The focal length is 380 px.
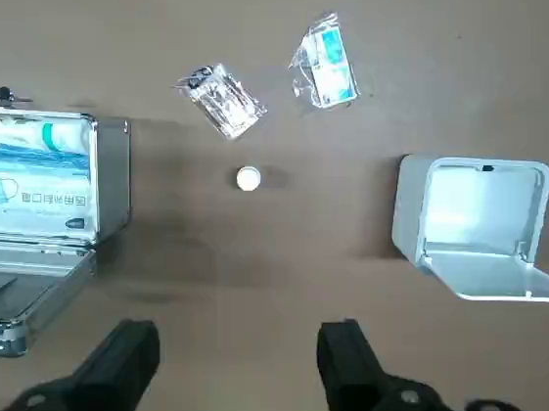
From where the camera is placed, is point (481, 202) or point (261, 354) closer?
point (481, 202)

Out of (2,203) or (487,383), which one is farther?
(487,383)

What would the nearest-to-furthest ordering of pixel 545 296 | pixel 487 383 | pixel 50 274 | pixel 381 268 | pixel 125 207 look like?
pixel 545 296, pixel 50 274, pixel 125 207, pixel 381 268, pixel 487 383

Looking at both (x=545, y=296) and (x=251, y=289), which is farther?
(x=251, y=289)

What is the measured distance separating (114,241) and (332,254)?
34.1 centimetres

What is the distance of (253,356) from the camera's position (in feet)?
2.05

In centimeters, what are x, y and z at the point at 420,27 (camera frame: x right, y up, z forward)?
(20.0, 24.4, 52.5)

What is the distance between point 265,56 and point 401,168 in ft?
0.82

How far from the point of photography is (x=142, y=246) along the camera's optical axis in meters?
0.58

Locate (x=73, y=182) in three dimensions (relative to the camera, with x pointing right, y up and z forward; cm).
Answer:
(-24.3, 2.8, 45.0)

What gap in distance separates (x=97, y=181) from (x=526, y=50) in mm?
596

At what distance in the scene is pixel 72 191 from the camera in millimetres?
450

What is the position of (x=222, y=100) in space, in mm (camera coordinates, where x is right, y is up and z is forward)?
(-74, 151, 542)

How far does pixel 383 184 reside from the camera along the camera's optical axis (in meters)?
0.57

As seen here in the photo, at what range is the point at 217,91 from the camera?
1.769ft

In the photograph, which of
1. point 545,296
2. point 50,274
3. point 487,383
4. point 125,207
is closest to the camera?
point 545,296

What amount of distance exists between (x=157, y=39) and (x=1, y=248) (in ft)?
1.11

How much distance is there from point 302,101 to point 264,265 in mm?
255

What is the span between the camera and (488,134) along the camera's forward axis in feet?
1.82

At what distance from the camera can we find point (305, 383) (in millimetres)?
638

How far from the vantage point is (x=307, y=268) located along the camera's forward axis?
59.5 centimetres

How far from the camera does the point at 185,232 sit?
1.907 ft

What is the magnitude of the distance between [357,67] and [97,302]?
1.776 feet
